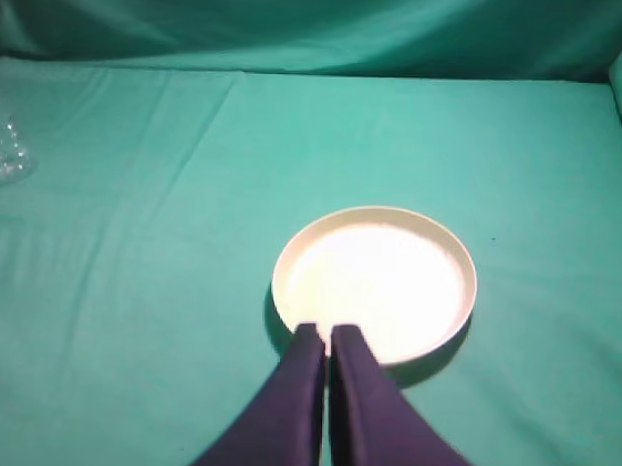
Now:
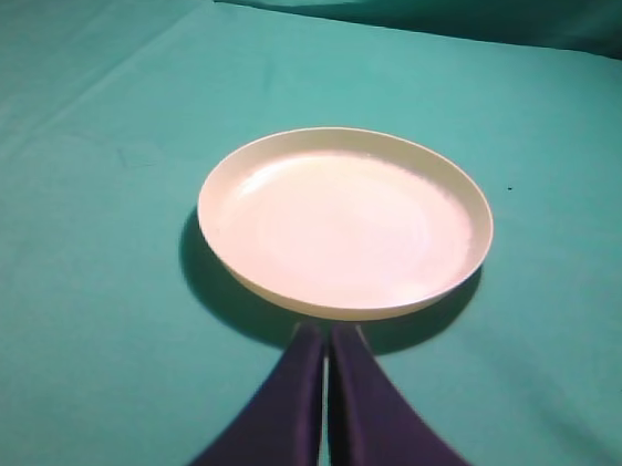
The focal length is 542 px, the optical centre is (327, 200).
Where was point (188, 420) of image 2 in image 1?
hidden
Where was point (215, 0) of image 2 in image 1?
[247, 72]
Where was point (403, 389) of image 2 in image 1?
[421, 411]
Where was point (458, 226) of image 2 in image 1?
[454, 280]
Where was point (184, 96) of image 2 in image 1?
[242, 184]
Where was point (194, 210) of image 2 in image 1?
[268, 290]
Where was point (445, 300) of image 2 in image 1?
[448, 343]
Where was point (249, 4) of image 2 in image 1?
[275, 71]
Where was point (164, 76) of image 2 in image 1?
[223, 165]
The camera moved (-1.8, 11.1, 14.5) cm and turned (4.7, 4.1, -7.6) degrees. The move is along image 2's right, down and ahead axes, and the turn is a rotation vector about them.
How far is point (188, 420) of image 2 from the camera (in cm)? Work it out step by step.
In image 1: hidden, so can't triangulate
Depth by eye: about 24.1 cm
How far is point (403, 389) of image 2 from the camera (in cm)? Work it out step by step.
In image 1: (421, 411)
Lens distortion: small
Corrected for the turn = (421, 411) rotated by (-4.7, -4.1, 7.6) degrees = (352, 470)
Parallax in y = 470 - 389 = 81 px
Pixels from centre = 470 - 200 = 270 px
Depth = (focal length * move down - pixels from centre * move ahead) / parallax = (542 * 11.1 - 270 * 14.5) / 81 = (6016.2 - 3915) / 81 = 2101.2 / 81 = 25.9 cm
